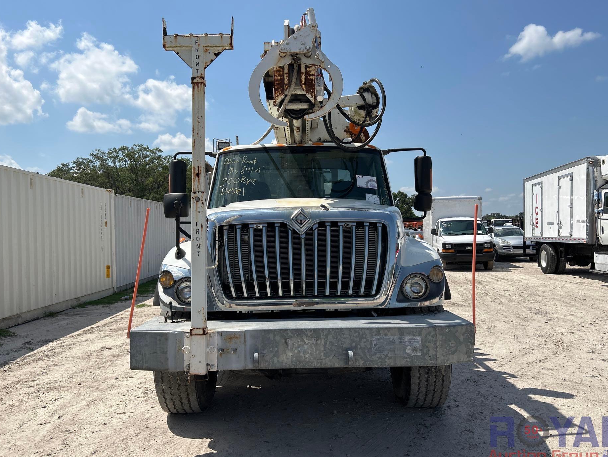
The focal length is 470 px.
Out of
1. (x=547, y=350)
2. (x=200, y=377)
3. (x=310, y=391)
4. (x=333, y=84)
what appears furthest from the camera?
(x=547, y=350)

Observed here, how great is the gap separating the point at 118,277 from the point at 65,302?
2.90 metres

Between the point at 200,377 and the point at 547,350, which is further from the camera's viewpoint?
the point at 547,350

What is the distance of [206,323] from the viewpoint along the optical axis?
3.21 meters

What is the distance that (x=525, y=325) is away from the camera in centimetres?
778

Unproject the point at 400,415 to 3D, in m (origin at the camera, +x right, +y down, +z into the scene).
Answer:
(0.83, 1.60, 4.06)

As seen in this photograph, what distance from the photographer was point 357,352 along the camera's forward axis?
10.2 ft

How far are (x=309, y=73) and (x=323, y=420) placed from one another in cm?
295

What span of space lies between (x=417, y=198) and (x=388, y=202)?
0.35 meters

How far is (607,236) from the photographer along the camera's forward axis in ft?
42.2

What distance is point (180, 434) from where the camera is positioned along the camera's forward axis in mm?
3747

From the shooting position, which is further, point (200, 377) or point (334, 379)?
point (334, 379)

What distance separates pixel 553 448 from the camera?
11.3 ft

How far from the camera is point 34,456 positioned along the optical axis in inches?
136

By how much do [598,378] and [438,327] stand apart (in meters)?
3.05

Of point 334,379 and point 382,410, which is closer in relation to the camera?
point 382,410

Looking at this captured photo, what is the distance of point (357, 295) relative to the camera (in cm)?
363

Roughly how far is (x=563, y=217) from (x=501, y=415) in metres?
12.7

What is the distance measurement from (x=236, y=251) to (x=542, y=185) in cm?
1593

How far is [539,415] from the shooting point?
406 centimetres

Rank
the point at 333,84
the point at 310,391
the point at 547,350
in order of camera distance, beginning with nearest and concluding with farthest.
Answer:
the point at 333,84
the point at 310,391
the point at 547,350

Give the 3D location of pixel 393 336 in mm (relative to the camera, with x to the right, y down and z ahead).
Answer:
(596, 715, 3144)

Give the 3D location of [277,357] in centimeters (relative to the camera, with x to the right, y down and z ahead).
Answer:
(-17, 84, 308)
